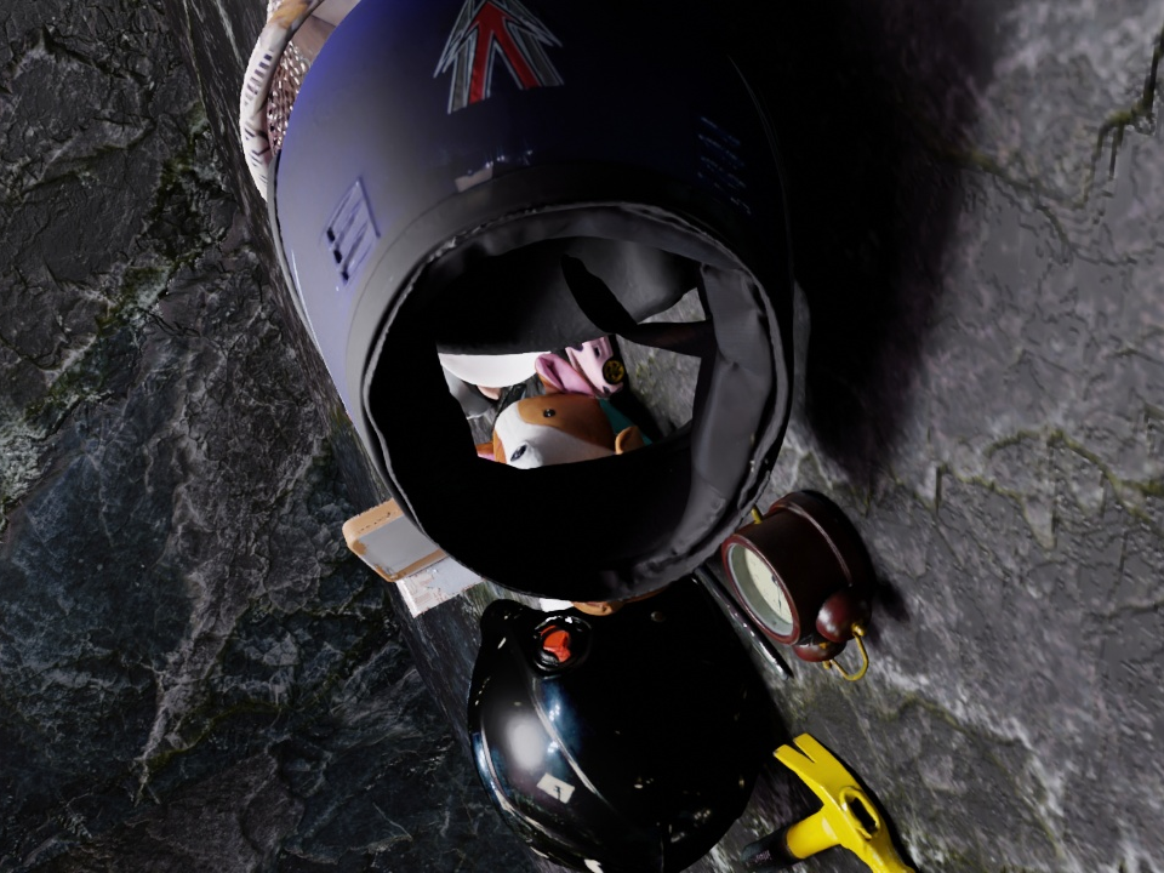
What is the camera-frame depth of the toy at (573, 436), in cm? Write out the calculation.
Edge pixels: (537, 357), (634, 602)
Physical size across the view ≈ 20.1 cm
Apparent size = sqrt((634 - 537)^2 + (602 - 357)^2) = 264 px
Focal length ≈ 1110 px
Depth = focal length * physical size / apparent size = 1110 * 20.1 / 264 = 84.5 cm
